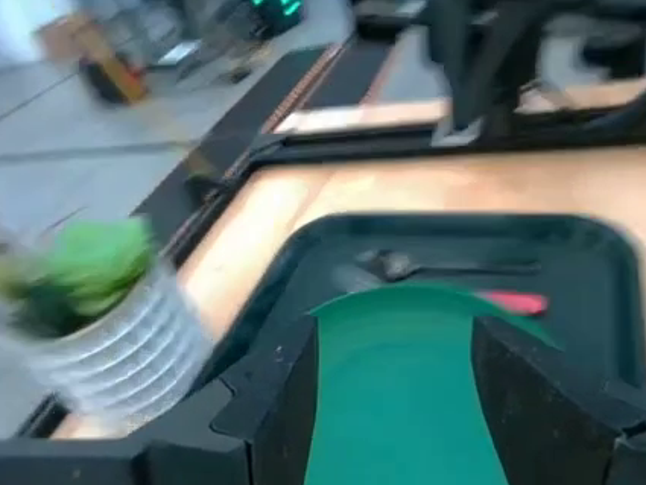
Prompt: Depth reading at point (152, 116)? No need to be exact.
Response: 376 centimetres

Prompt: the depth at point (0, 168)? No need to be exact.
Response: 380 centimetres

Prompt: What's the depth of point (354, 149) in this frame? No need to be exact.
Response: 70 centimetres

